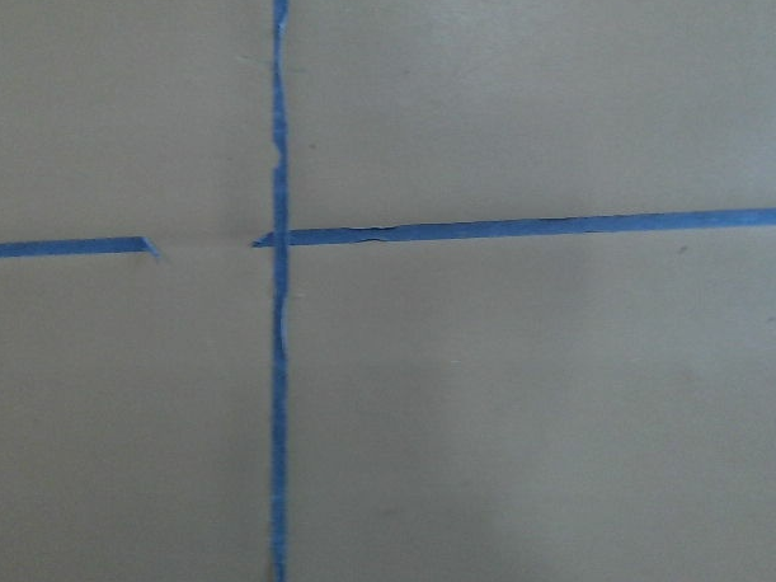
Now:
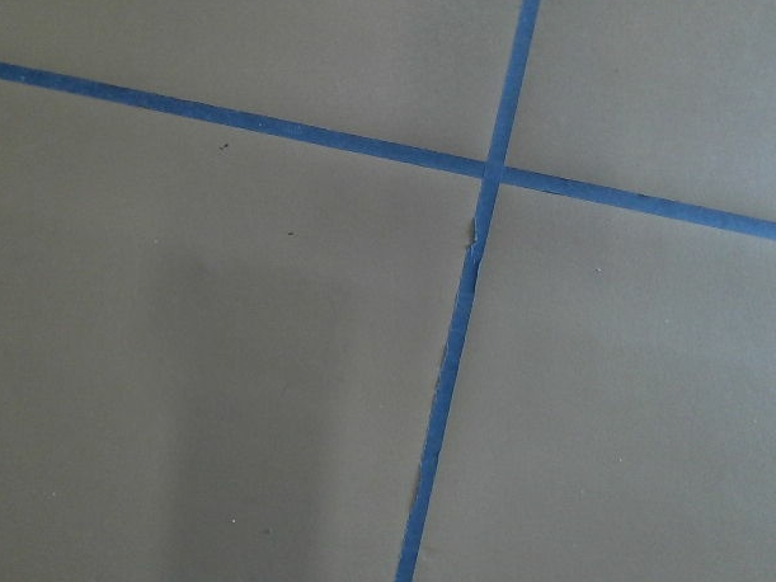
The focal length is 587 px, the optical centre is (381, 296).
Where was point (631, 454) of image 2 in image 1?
out of view
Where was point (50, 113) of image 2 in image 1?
[494, 261]
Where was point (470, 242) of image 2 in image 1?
out of view
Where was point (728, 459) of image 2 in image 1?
out of view
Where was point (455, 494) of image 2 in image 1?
out of view
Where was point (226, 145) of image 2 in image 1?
[680, 248]
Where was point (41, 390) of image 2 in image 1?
[556, 535]
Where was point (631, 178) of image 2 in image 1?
out of view
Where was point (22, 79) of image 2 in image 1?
[458, 235]
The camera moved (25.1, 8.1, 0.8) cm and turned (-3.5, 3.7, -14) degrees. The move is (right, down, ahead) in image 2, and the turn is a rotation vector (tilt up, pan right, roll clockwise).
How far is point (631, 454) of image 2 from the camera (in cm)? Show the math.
Match in image 1: out of view, so can't triangulate
Estimated depth ≈ 34.5 cm
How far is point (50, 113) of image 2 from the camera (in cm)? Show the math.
Match in image 1: (494, 261)
Lens distortion: small
With the camera's turn undone = (494, 261) rotated by (3.5, -3.7, 14) degrees = (465, 249)
Shift in x = 465 - 50 = 415 px
Pixels from centre = 465 - 381 = 84 px
Depth = (focal length × move right - pixels from centre × move ahead) / shift = (587 × 25.1 - 84 × 0.8) / 415 = (14733.7 - 67.2) / 415 = 14666.5 / 415 = 35.3 cm
